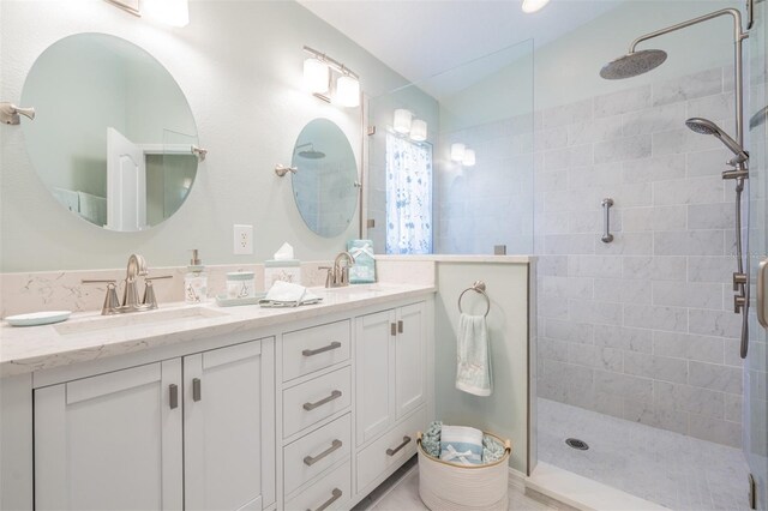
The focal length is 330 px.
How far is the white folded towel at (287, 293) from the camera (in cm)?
122.1
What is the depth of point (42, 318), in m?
0.912
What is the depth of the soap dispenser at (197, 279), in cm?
130.5
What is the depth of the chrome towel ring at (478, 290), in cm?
166.4
